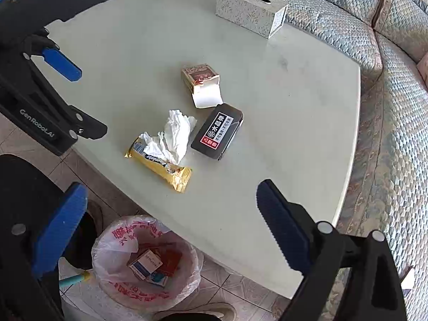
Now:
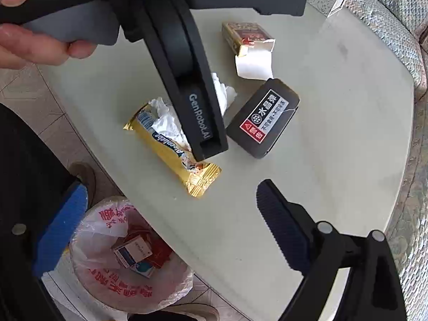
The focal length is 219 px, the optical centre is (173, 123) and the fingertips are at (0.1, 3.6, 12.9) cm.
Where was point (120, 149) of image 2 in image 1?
[125, 171]
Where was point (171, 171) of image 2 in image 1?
[161, 177]
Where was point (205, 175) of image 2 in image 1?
[183, 175]
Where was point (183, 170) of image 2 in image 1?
[168, 175]
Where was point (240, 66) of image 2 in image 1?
[196, 100]
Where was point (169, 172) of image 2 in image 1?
[160, 178]
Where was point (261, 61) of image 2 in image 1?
[212, 93]
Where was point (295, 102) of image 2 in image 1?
[238, 117]
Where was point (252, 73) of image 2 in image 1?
[206, 103]
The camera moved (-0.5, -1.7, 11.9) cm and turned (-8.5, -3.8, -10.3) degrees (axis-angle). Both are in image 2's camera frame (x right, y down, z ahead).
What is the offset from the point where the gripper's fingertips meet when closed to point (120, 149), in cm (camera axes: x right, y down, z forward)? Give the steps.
Same point in image 1: (125, 171)
Lens distortion: small
With the camera's turn undone = (125, 171) rotated by (8.5, 3.8, 10.3) degrees = (136, 130)
Disparity in y = 130 - 149 = -19 px
Pixels from centre = 130 - 123 = 7 px
Depth = (focal length * move down - pixels from centre * move ahead) / disparity = (219 * (-1.7) - 7 * 11.9) / (-19) = (-372.3 - 83.3) / (-19) = -455.6 / (-19) = 24.0 cm
Right of the camera = (x - centre x) * depth / focal length = (120 - 173) * 24.0 / 219 = -5.8 cm
Down from the camera = (y - centre y) * depth / focal length = (149 - 123) * 24.0 / 219 = 2.8 cm
Offset = (right, down, depth) - fingertips = (-5.8, 2.8, 24.0) - (0.1, 3.6, 12.9) = (-5.9, -0.8, 11.1) cm
Between the fingers? no
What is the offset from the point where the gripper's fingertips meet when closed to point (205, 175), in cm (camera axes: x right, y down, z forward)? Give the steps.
Same point in image 1: (183, 175)
Lens distortion: small
With the camera's turn undone = (183, 175) rotated by (8.5, 3.8, 10.3) degrees = (191, 144)
Disparity in y = 144 - 175 = -31 px
Pixels from centre = 144 - 123 = 21 px
Depth = (focal length * move down - pixels from centre * move ahead) / disparity = (219 * (-1.7) - 21 * 11.9) / (-31) = (-372.3 - 249.9) / (-31) = -622.2 / (-31) = 20.1 cm
Right of the camera ≈ 3.0 cm
Down from the camera ≈ 5.0 cm
Offset = (right, down, depth) - fingertips = (3.0, 5.0, 20.1) - (0.1, 3.6, 12.9) = (2.9, 1.4, 7.2) cm
Between the fingers? no
